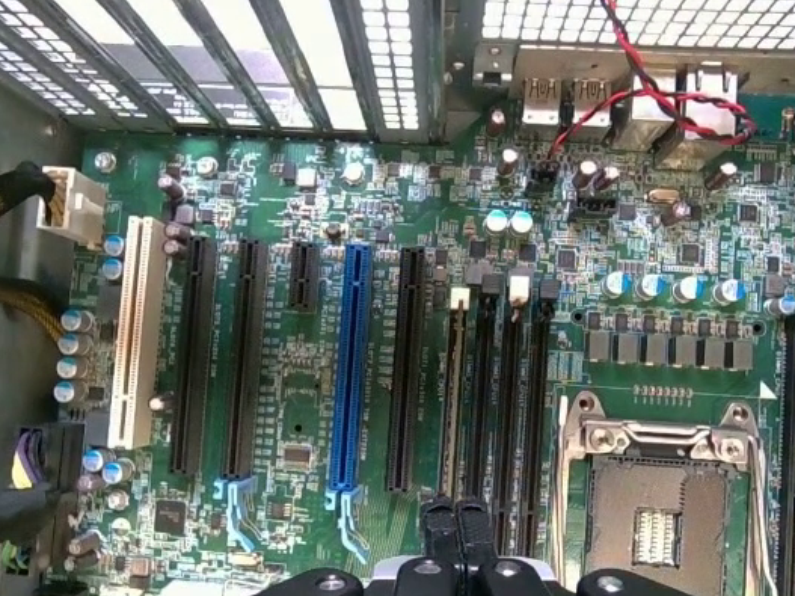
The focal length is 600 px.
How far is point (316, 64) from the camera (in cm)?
18.0
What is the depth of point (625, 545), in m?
0.215
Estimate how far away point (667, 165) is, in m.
0.220
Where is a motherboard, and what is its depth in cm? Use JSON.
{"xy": [332, 335], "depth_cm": 22.8}
